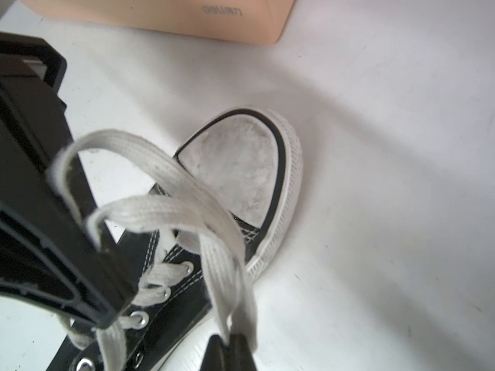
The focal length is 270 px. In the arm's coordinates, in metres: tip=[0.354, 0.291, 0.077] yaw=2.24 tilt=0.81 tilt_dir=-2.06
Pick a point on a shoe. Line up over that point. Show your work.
Shoe: pixel (239, 155)
Spot straight below the gripper: (269, 320)
Error right in the image ≈ -0.002 m
Error up in the image ≈ 0.078 m
Image right, in the arm's axes = (cos(yaw), sin(yaw)) = (cos(2.24), sin(2.24)) = (-0.620, 0.784)
Image up, in the arm's axes = (-sin(yaw), cos(yaw)) = (-0.784, -0.620)
Move = error right * image right + error up * image up = -0.002 * (-0.620, 0.784) + 0.078 * (-0.784, -0.620) = (-0.060, -0.050) m
New position = tip + move = (0.354, 0.291) + (-0.060, -0.050) = (0.294, 0.241) m
Length of the move = sqrt((-0.060)^2 + (-0.050)^2) = 0.078 m
Lined up before the move (within 0.02 m)? 0.078 >= 0.02, so no
